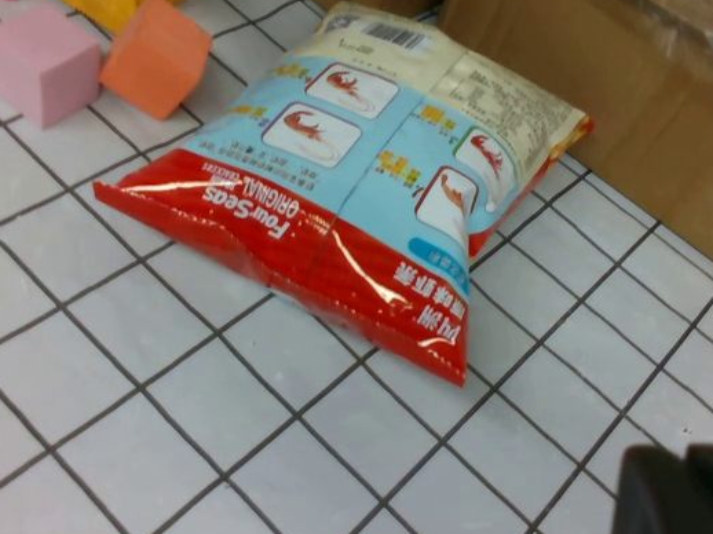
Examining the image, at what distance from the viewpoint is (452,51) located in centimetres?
41.0

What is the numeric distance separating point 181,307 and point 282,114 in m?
0.091

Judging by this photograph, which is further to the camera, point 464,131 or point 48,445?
point 464,131

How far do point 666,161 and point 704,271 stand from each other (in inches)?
2.51

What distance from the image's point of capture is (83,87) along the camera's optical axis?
388 mm

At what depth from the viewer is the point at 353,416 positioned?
338 millimetres

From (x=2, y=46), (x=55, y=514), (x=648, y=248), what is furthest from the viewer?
(x=648, y=248)

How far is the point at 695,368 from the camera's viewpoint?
40.9 cm

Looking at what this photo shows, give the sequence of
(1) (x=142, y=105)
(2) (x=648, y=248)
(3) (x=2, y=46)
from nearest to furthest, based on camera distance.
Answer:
(3) (x=2, y=46)
(1) (x=142, y=105)
(2) (x=648, y=248)

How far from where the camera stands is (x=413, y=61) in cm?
39.3

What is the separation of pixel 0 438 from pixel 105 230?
0.102 metres

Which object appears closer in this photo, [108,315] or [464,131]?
[108,315]

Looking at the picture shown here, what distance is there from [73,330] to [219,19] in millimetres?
220

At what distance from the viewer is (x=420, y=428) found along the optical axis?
34.4 cm

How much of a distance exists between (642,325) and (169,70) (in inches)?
10.18

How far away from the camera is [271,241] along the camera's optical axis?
32.9cm

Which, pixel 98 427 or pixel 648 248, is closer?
pixel 98 427

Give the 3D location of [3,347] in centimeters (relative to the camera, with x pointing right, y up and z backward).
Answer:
(-13.3, -3.0, -31.4)

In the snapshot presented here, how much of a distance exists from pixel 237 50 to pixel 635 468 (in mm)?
392

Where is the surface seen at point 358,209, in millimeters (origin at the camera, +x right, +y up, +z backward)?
(1, 22, -328)

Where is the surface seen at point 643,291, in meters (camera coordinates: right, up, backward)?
(0.147, -0.012, -0.432)

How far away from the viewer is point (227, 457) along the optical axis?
1.025 feet

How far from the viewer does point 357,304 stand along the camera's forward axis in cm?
32.1
